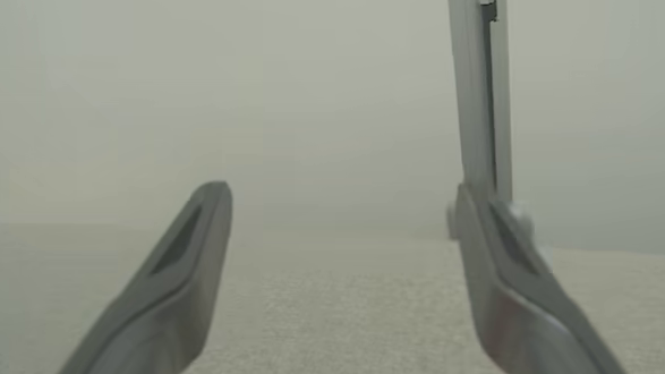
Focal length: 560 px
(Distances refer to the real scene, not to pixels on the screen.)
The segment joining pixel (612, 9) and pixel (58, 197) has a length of 37.1 in.
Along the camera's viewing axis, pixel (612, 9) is 21.2 in out.
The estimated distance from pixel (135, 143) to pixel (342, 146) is 14.2 in.
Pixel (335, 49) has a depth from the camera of 27.2 in.
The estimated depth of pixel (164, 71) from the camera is 31.8 in.
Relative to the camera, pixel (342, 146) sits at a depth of 29.6 in.
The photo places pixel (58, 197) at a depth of 40.5 in.
